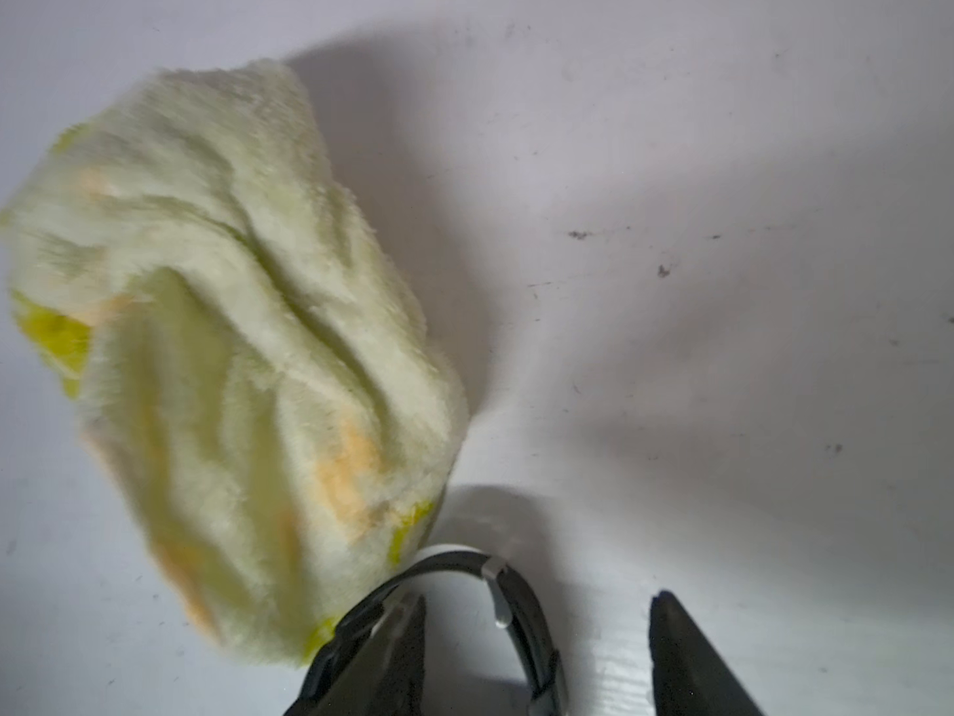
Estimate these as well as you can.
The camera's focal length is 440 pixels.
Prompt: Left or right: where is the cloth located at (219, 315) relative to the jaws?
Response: left

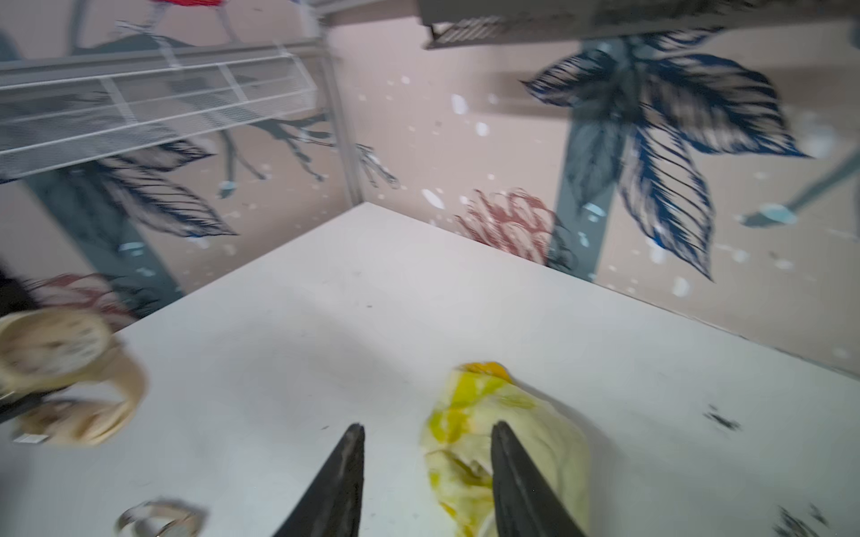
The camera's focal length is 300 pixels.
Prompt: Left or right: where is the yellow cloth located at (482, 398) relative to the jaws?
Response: right

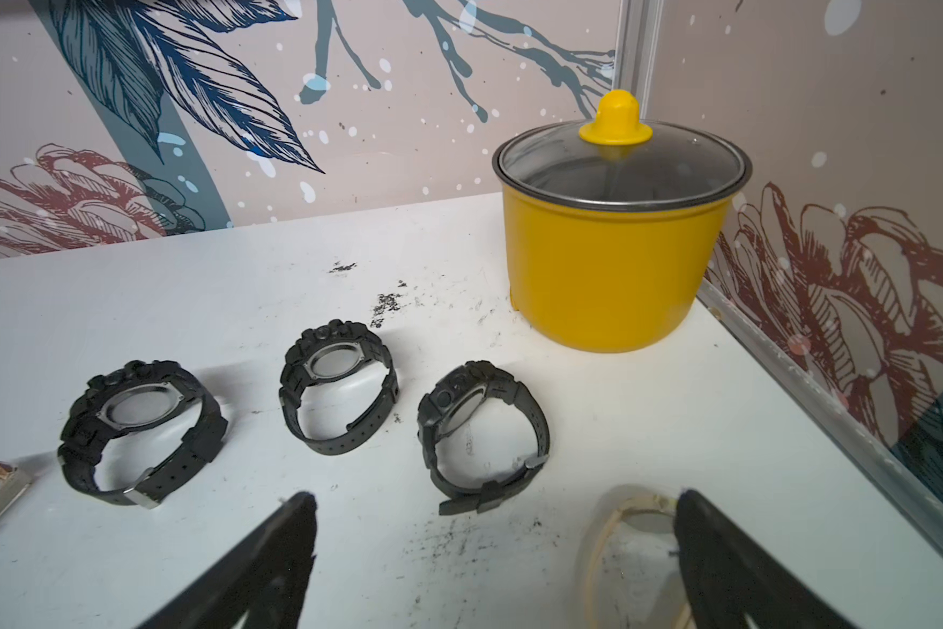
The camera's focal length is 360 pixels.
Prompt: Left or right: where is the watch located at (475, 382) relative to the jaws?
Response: left

